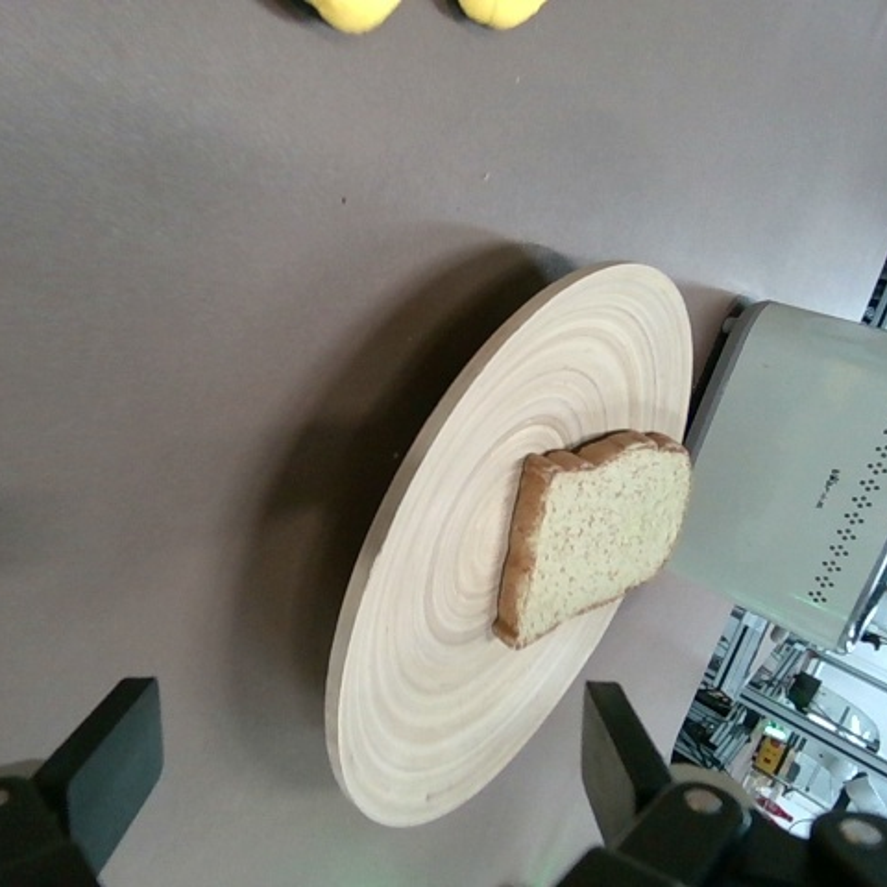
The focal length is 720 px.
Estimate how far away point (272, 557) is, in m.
0.270
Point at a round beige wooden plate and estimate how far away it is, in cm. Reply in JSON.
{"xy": [433, 703], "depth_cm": 36.7}
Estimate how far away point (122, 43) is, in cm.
16.4
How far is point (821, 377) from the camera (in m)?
0.529
